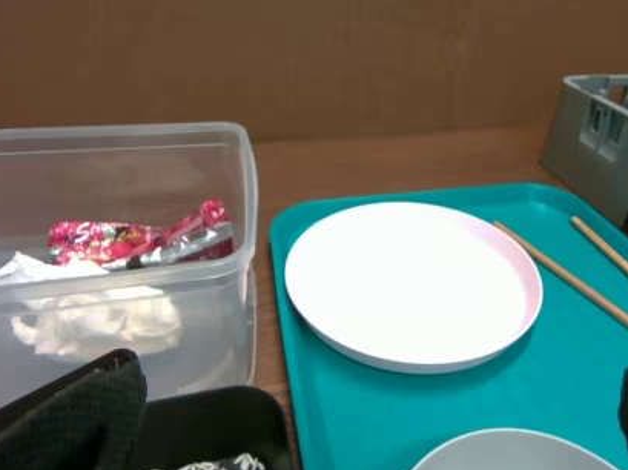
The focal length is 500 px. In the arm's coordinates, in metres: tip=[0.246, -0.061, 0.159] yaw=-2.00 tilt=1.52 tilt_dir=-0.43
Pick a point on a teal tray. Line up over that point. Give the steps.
Teal tray: pixel (375, 415)
Going straight down, the gripper lands: below the picture
Gap right in the picture ≈ 0.007 m
Gap up in the picture ≈ 0.121 m
Picture right, in the arm's axes = (cos(yaw), sin(yaw)) = (cos(-2.00), sin(-2.00)) = (-0.416, -0.909)
Picture up, in the arm's axes = (-sin(yaw), cos(yaw)) = (0.909, -0.416)
Move = gap right × picture right + gap up × picture up = 0.007 × (-0.416, -0.909) + 0.121 × (0.909, -0.416) = (0.107, -0.057) m
Target = tip + move = (0.246, -0.061) + (0.107, -0.057) = (0.353, -0.118) m
Distance to move = √(0.107² + (-0.057)²) = 0.121 m
Already lined up (within 0.02 m)? 0.121 ≥ 0.02, so no
